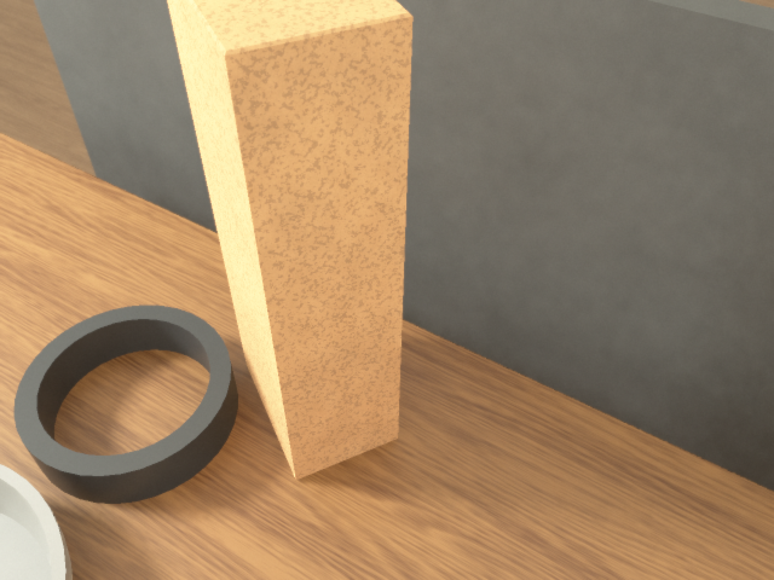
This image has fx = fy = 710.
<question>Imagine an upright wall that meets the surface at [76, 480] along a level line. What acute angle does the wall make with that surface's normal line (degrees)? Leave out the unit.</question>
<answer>89</answer>
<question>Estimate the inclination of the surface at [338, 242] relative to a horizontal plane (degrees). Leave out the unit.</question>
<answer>90</answer>
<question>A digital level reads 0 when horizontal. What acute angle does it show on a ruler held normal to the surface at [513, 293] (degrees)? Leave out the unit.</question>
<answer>0</answer>
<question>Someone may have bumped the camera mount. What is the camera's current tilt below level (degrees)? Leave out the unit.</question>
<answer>46</answer>
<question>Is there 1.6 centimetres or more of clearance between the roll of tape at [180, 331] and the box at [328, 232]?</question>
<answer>no</answer>
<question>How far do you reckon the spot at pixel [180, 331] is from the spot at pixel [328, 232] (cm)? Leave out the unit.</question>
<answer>15.6</answer>
